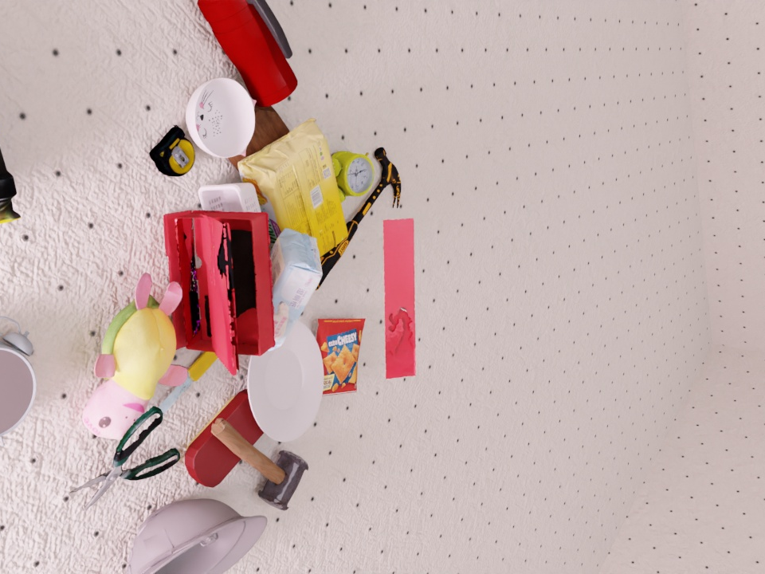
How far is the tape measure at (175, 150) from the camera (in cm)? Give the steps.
Edges: (159, 170), (189, 140)
Real size parallel to the image plane ≈ 6.2 cm
Size in the image = √((189 - 159)² + (170 - 140)²) = 42 px
Focal length ≈ 730 px
Depth = focal length × real size / size in the image = 730 × 6.2 / 42 = 107.8 cm
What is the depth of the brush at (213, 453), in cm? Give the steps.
Edges: (251, 410), (190, 476)
Real size parallel to the image plane ≈ 14.7 cm
Size in the image = √((251 - 190)² + (476 - 410)²) = 90 px
Depth = focal length × real size / size in the image = 730 × 14.7 / 90 = 119.2 cm
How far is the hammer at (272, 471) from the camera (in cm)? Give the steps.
Edges: (211, 424), (304, 472)
Real size parallel to the image plane ≈ 17.1 cm
Size in the image = √((304 - 211)² + (472 - 424)²) = 105 px
Depth = focal length × real size / size in the image = 730 × 17.1 / 105 = 118.9 cm
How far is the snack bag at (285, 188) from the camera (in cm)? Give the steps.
Edges: (272, 142), (334, 247)
Real size parallel to the image plane ≈ 19.9 cm
Size in the image = √((334 - 272)² + (247 - 142)²) = 122 px
Depth = focal length × real size / size in the image = 730 × 19.9 / 122 = 119.1 cm
